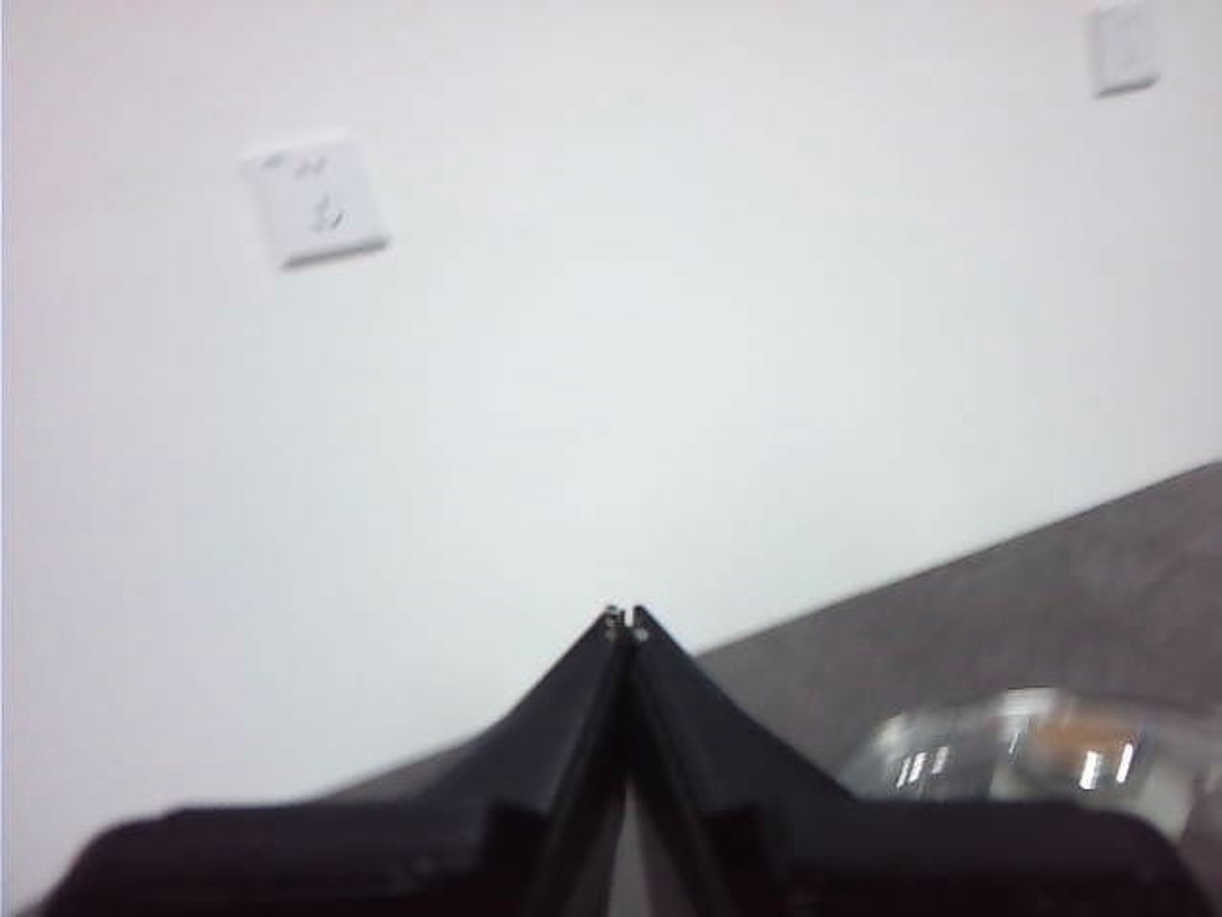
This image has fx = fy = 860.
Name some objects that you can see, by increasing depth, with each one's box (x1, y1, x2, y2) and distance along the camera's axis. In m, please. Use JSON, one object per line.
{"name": "clear glass bowl", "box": [840, 688, 1222, 906], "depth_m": 0.412}
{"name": "white wall switch", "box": [248, 141, 390, 266], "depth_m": 0.713}
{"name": "white wall switch", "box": [1088, 0, 1159, 96], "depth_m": 0.932}

